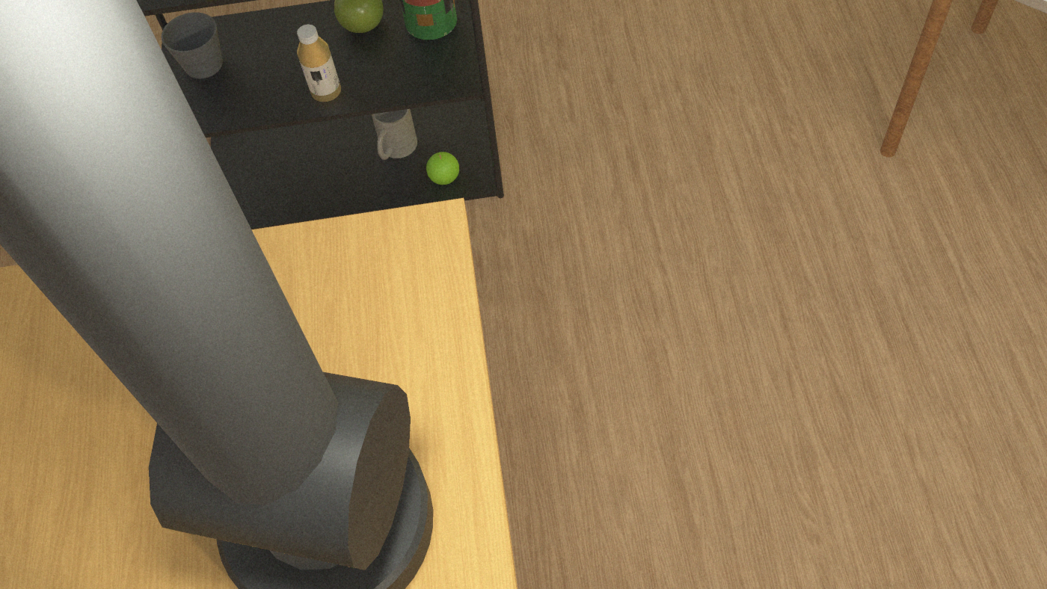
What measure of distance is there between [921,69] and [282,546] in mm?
1490

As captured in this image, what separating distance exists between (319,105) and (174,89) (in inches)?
54.92

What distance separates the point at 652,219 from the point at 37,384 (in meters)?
1.267

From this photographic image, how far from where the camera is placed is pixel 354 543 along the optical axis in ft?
1.892

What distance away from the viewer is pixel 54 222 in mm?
343

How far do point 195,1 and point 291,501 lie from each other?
110.8 centimetres

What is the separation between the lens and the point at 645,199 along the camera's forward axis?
191.4cm

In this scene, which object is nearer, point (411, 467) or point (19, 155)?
point (19, 155)

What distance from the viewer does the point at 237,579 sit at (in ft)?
2.201

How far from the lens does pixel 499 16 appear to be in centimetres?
218.6

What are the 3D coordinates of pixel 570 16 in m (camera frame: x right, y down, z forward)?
(0.097, -0.580, 2.174)

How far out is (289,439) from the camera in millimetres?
524

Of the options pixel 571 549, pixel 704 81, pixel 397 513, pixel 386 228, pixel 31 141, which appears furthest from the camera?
pixel 704 81

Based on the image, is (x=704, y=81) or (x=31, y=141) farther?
(x=704, y=81)

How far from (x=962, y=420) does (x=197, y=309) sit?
1499 mm

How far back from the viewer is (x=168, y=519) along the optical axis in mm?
594

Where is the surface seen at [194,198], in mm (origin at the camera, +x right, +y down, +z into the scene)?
(-119, -35, 378)

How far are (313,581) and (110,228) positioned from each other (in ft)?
1.229

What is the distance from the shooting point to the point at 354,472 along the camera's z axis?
0.559 m

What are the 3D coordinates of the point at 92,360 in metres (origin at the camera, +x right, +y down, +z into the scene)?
(-0.332, 0.051, 0.804)

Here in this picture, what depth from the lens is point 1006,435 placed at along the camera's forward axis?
163.1cm

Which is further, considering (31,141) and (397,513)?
(397,513)

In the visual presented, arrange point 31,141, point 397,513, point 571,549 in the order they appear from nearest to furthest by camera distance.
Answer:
point 31,141 → point 397,513 → point 571,549
